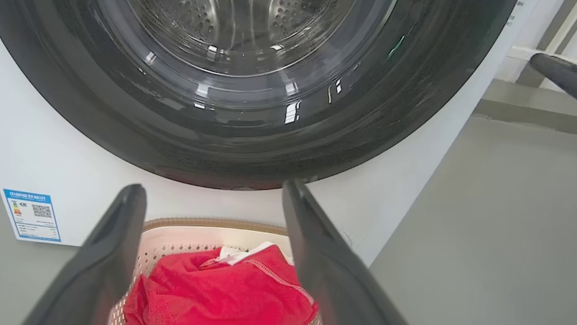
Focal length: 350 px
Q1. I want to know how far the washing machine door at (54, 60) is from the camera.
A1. ~28.9 centimetres

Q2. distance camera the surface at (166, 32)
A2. ~34.4 centimetres

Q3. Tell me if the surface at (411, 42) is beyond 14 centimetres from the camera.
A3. yes

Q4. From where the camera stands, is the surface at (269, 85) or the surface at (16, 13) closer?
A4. the surface at (16, 13)

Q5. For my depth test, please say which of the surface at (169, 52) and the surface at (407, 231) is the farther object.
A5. the surface at (407, 231)

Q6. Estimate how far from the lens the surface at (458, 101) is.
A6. ~41.6 centimetres

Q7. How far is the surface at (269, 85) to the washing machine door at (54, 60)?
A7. ~22.4 centimetres

